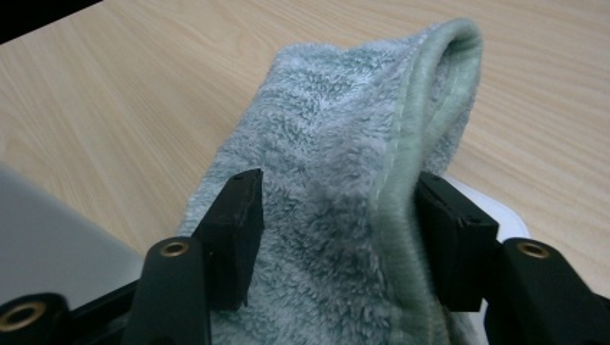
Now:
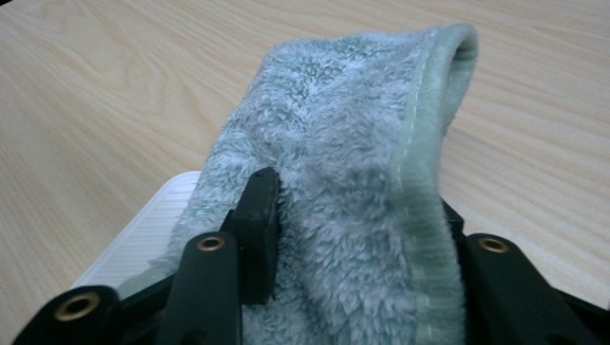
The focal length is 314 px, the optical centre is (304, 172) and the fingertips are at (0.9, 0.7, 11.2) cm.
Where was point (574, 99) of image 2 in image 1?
out of view
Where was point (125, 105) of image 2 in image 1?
[240, 68]
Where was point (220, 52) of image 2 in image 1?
[318, 32]
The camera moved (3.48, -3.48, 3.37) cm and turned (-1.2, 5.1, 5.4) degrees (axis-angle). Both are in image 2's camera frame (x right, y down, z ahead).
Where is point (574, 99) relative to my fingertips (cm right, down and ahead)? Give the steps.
Same point in image 1: out of view, so can't triangulate
Depth by eye: about 15.9 cm
Right of the camera = (x - centre x) * depth / focal length = (574 - 304) * 15.9 / 314 = 13.7 cm
Down from the camera = (y - centre y) * depth / focal length = (99 - 172) * 15.9 / 314 = -3.7 cm
Offset = (right, down, depth) - fingertips = (13.7, -3.7, 15.9) - (0.9, 0.7, 11.2) = (12.8, -4.4, 4.7) cm
Between the fingers? no
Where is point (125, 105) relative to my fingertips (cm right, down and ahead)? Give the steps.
Same point in image 1: (240, 68)
Lens distortion: small
Without the rotation = (240, 68) rotated by (1.2, -5.1, -5.4) degrees = (200, 66)
Disparity in x = 200 - 125 = 75 px
Pixels from centre = 200 - 304 = -104 px
Depth = (focal length * move right - pixels from centre * move ahead) / disparity = (314 * 3.48 - (-104) * 3.37) / 75 = (1092.72 - (-350.48)) / 75 = 1443.2 / 75 = 19.2 cm
Right of the camera = (x - centre x) * depth / focal length = (125 - 304) * 19.2 / 314 = -10.9 cm
Down from the camera = (y - centre y) * depth / focal length = (105 - 172) * 19.2 / 314 = -4.1 cm
Offset = (right, down, depth) - fingertips = (-10.9, -4.1, 19.2) - (0.9, 0.7, 11.2) = (-11.8, -4.8, 8.0) cm
Between the fingers? no
